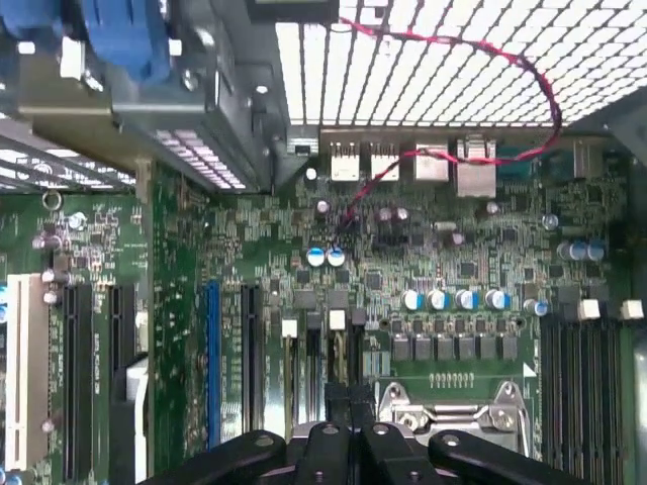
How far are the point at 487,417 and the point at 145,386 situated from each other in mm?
153

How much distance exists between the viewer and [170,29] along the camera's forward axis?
79 mm

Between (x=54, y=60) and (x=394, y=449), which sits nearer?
(x=54, y=60)

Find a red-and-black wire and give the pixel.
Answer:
[523,63]

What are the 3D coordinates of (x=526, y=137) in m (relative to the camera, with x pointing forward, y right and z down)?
(0.168, 0.086, -0.046)

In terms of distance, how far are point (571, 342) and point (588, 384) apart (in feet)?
0.07

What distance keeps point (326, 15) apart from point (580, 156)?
0.15 metres

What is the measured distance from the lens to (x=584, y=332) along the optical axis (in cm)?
18.8

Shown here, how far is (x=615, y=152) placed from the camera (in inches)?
7.77

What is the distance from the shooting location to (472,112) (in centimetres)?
14.2

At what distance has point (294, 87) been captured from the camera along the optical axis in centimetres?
12.0

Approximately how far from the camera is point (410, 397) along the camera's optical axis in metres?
0.19

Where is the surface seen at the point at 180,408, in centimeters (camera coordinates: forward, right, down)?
(14.3, -5.1, 5.8)

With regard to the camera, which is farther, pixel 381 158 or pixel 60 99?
pixel 381 158

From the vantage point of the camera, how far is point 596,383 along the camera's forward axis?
7.51 inches

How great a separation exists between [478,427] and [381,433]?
0.10 metres

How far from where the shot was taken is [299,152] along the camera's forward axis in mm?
171

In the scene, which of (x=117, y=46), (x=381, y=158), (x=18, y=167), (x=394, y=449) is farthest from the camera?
(x=381, y=158)
